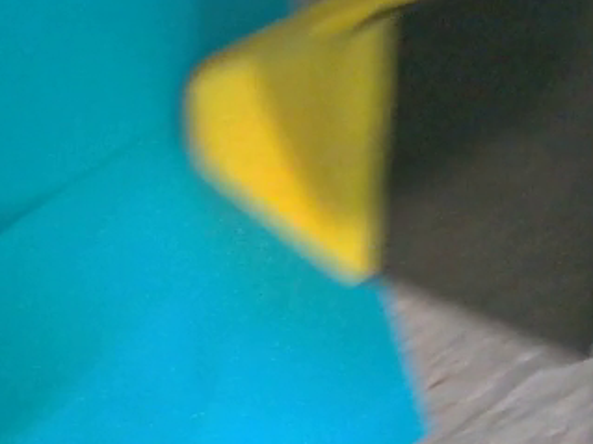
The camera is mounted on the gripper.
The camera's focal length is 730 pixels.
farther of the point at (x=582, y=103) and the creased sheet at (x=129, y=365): creased sheet at (x=129, y=365)
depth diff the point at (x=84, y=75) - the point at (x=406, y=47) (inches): 0.8
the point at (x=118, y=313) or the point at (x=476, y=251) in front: point at (x=476, y=251)
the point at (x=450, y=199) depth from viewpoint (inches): 3.9
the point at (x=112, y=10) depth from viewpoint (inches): 4.5
